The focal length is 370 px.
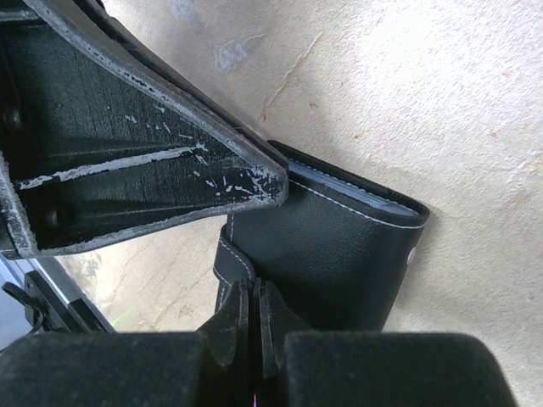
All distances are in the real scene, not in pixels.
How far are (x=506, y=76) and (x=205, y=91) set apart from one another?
123mm

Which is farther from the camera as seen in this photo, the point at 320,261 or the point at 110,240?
the point at 320,261

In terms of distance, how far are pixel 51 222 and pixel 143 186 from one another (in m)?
0.028

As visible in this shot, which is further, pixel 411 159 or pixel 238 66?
pixel 238 66

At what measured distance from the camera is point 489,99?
0.112 metres

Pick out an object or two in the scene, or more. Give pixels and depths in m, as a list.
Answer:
- holder [327,250]: 0.134 m

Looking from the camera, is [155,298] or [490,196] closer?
[490,196]

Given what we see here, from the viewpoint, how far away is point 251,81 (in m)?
0.160

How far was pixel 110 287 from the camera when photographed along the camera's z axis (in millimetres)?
290

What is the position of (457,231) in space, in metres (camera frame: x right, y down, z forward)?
(0.063, 0.009, 0.127)

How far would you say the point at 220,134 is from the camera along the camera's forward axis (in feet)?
0.363

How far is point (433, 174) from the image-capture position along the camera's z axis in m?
0.127

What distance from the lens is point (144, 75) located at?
97 mm

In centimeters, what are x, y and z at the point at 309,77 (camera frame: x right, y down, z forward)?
(1.5, -4.9, 14.5)

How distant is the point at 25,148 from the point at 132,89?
3.3 centimetres

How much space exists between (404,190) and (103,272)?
9.79 inches

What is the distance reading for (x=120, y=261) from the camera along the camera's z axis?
270mm

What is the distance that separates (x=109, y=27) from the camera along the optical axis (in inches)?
4.14
